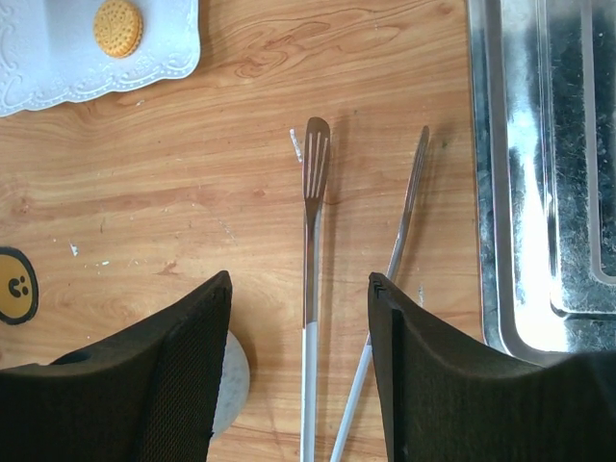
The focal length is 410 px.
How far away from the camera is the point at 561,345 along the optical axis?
0.252 meters

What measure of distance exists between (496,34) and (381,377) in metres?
0.233

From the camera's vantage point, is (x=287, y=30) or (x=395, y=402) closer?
(x=395, y=402)

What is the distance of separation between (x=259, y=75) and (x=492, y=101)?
0.563ft

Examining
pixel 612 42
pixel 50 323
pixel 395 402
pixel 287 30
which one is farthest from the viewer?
pixel 50 323

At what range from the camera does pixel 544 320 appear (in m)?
0.255

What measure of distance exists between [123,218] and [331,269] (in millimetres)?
204

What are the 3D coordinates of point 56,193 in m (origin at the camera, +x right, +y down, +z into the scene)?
(-0.249, -0.037, 0.413)

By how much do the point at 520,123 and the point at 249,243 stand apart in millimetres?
211

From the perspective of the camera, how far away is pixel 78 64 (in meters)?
0.385

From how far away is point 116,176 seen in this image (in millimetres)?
381

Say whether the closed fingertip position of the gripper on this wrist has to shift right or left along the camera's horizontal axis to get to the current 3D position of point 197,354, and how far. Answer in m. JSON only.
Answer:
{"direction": "left", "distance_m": 0.025}

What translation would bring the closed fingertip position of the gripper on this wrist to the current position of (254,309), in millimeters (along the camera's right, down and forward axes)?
(-40, 45, 186)

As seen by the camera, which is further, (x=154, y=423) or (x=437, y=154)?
(x=437, y=154)

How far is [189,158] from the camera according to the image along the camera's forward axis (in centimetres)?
35.0

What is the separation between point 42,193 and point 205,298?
392 millimetres

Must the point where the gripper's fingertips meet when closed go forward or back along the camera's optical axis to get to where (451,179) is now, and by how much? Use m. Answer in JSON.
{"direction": "forward", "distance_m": 0.124}

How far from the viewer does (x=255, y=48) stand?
12.64 inches

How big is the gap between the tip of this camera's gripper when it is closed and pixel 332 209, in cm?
16.2

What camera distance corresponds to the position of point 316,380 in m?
0.318

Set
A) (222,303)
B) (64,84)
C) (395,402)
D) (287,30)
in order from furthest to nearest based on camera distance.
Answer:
(64,84), (287,30), (222,303), (395,402)

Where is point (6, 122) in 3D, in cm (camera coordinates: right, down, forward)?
(-31.4, -11.3, 43.4)

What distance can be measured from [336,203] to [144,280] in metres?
0.194

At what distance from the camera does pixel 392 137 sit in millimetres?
286

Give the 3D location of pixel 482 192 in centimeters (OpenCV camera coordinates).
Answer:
(11.2, -2.4, 26.0)

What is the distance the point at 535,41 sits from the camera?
0.812 ft

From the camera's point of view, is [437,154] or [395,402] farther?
[437,154]
